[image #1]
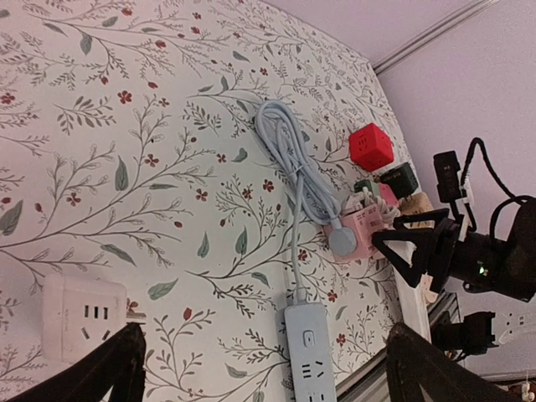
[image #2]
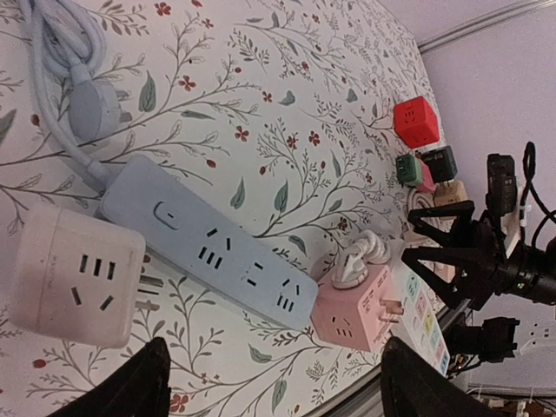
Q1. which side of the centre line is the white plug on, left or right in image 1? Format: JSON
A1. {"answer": "left"}

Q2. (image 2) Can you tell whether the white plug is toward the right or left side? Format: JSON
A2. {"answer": "left"}

